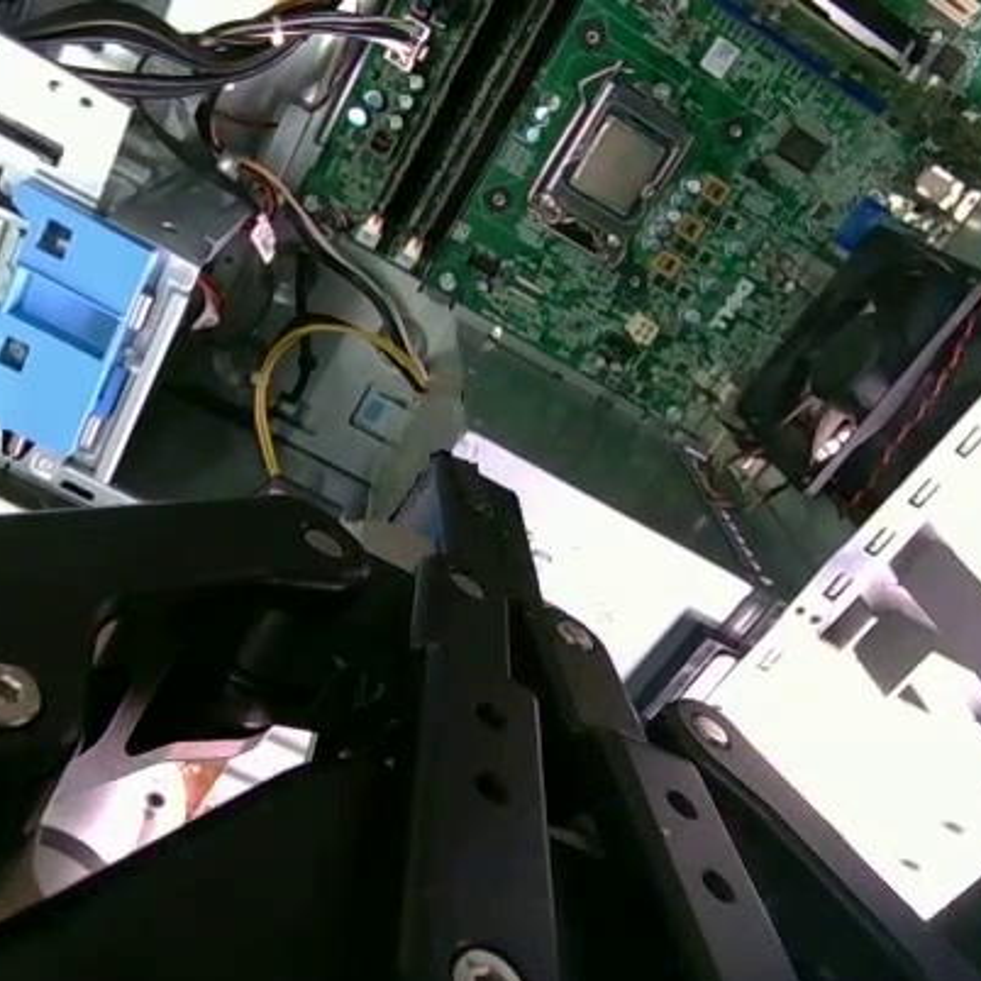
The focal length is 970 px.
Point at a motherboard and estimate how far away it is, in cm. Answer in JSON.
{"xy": [638, 181], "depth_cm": 42.6}
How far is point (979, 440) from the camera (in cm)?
32.3
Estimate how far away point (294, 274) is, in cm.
46.9
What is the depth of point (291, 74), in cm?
42.9
